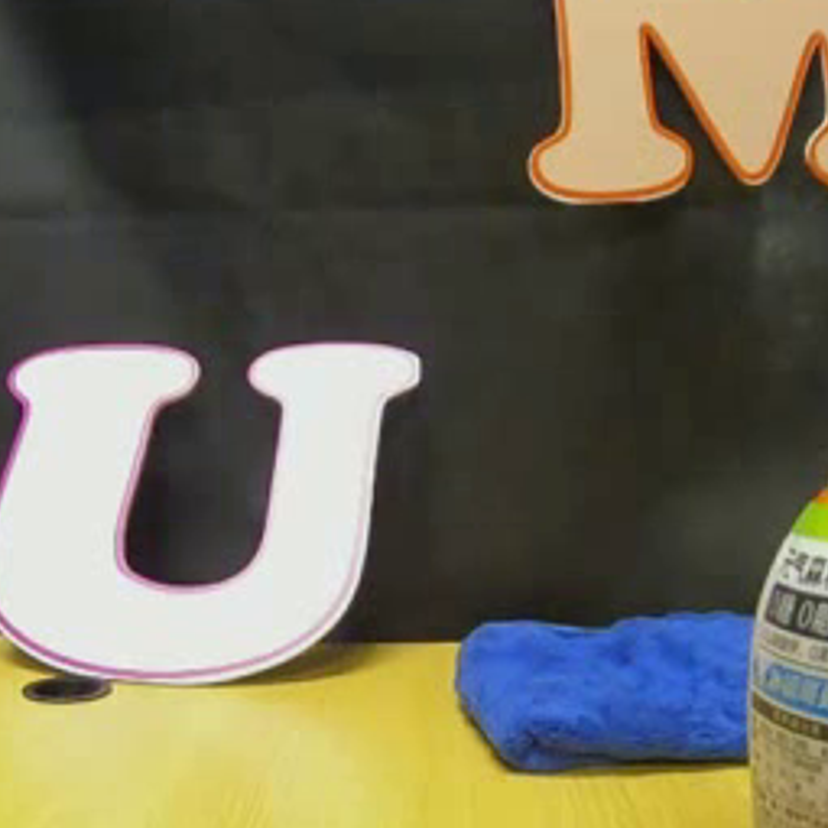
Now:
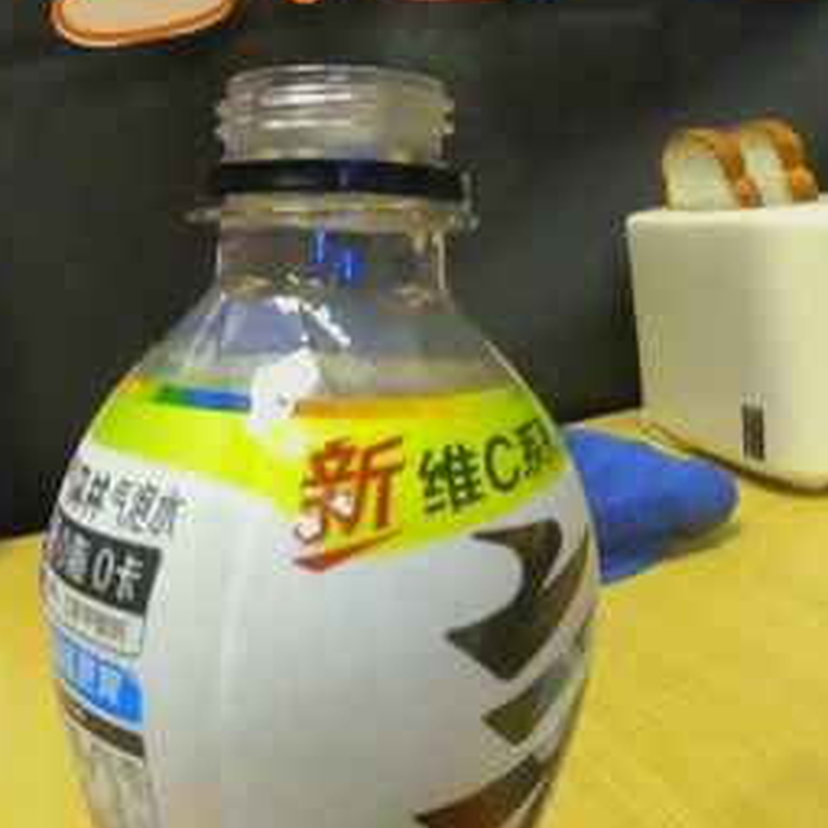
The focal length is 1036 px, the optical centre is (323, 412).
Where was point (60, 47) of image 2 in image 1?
[530, 198]
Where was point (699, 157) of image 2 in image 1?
out of view
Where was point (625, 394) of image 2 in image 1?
out of view
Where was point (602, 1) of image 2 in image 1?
out of view
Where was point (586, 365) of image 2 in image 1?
out of view
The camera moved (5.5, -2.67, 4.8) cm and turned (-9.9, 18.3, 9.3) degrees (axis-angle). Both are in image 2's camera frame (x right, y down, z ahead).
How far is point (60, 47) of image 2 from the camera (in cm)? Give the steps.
Match in image 1: (530, 198)
Lens distortion: too large to triangulate
Depth by eye ~ 61.2 cm
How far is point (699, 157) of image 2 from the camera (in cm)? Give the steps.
Match in image 1: out of view, so can't triangulate
Depth by eye ~ 55.3 cm
